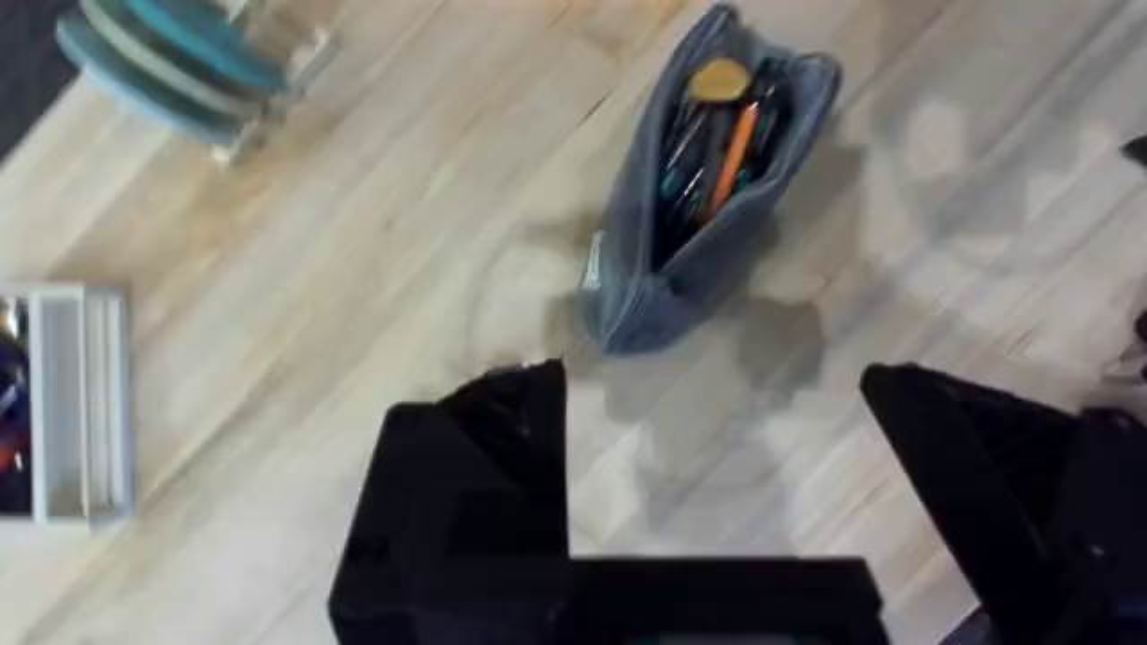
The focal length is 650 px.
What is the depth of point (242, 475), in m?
0.51
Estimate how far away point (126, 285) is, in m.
0.51
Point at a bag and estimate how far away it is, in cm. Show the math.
Pixel: (672, 269)
Edge pixels: (613, 353), (770, 43)
Apparent span = sqrt((770 - 613)^2 + (353 - 43)^2) = 347 px
True span ≈ 22.9 cm
Depth = focal length * true span / apparent span = 650 * 22.9 / 347 = 42.9 cm
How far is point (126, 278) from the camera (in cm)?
51.1
